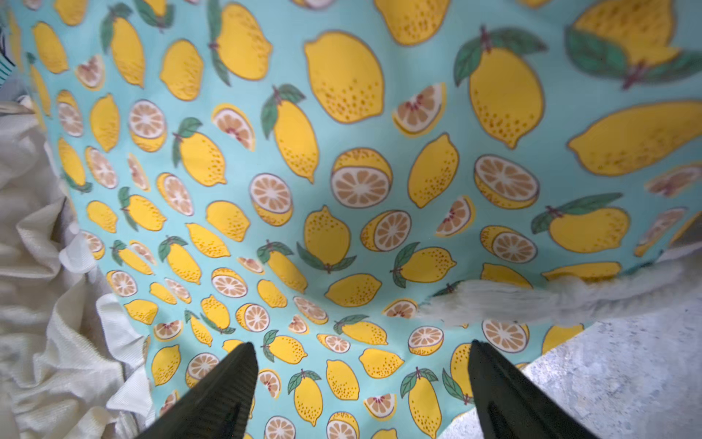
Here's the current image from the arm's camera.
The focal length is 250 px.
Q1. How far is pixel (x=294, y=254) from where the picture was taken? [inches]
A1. Around 4.2 in.

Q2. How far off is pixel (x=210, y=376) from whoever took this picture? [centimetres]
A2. Around 6.9 cm.

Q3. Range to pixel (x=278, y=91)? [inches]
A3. It's roughly 3.3 in from the lens.

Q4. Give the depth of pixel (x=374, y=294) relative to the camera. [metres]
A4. 0.114 m from the camera.

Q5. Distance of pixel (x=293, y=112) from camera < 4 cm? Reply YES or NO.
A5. NO

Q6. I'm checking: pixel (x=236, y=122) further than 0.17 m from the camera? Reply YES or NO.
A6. NO

